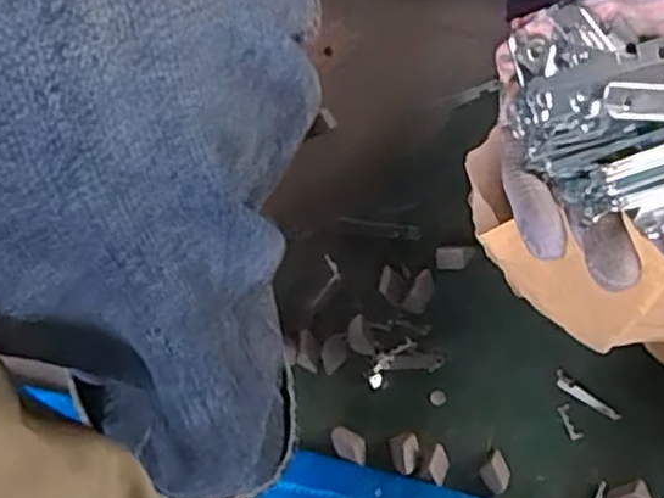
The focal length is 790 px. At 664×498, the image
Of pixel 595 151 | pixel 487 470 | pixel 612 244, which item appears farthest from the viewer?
pixel 487 470

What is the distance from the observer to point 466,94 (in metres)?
0.681

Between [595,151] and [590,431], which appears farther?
[590,431]

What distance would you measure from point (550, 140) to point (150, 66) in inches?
5.84

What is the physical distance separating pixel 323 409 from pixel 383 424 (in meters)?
0.044

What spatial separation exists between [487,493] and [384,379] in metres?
0.110

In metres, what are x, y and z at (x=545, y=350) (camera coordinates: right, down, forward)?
(0.156, 0.074, 0.557)

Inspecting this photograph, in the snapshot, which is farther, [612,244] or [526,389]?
[526,389]

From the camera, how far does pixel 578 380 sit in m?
0.541

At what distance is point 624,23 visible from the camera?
0.273 metres

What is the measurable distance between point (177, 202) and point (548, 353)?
1.401 feet

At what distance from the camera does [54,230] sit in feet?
0.559

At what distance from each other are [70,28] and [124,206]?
1.55 inches

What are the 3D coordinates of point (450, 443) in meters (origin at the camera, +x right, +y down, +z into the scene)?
(0.084, 0.138, 0.544)

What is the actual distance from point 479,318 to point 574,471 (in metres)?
0.130

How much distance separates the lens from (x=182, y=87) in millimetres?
163

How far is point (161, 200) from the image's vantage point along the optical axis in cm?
17.9

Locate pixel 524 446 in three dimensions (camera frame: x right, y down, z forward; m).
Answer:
(0.135, 0.138, 0.531)

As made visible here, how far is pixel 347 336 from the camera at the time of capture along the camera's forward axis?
582 mm

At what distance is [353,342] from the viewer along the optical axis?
1.905 feet

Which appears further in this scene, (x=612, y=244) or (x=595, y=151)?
(x=595, y=151)

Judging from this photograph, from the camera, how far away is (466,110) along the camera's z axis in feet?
2.214

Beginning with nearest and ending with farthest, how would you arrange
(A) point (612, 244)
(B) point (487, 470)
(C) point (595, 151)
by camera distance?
(A) point (612, 244) → (C) point (595, 151) → (B) point (487, 470)
